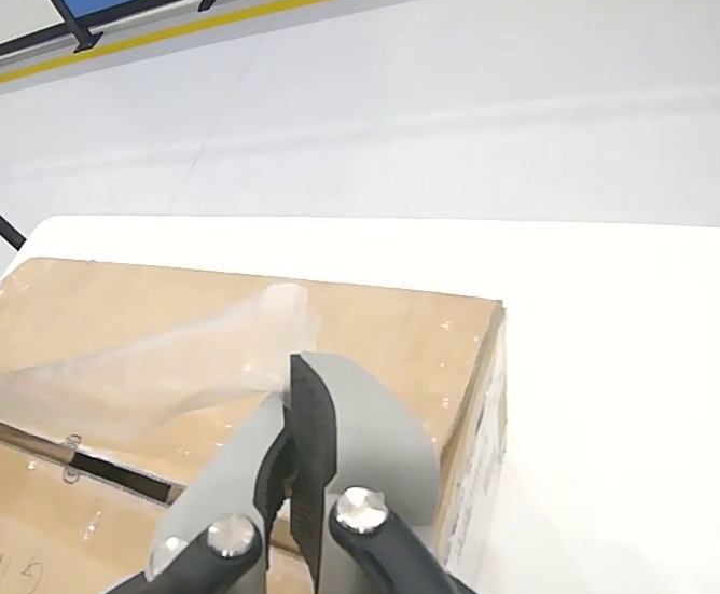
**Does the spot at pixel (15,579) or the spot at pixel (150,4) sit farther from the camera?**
spot at pixel (150,4)

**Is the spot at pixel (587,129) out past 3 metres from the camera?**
no

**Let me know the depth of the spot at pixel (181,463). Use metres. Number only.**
0.182

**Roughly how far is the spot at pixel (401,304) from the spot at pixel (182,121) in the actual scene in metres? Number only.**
1.766

